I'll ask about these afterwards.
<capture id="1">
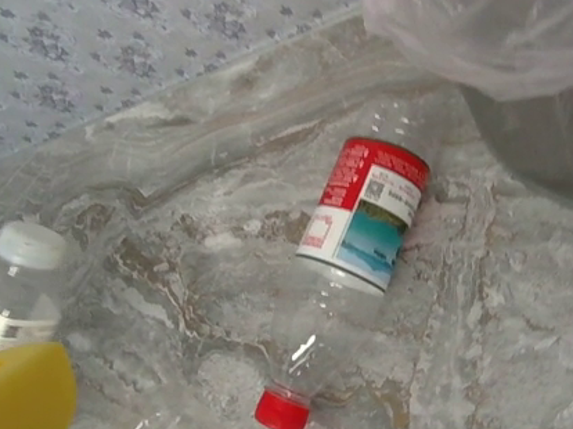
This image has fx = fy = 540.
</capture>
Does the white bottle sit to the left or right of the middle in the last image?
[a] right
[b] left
[b]
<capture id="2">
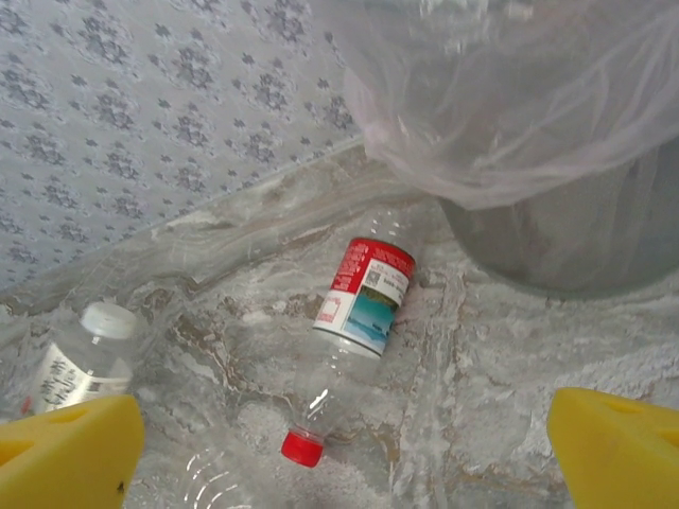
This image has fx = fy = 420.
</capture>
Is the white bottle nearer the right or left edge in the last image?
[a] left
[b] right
[a]
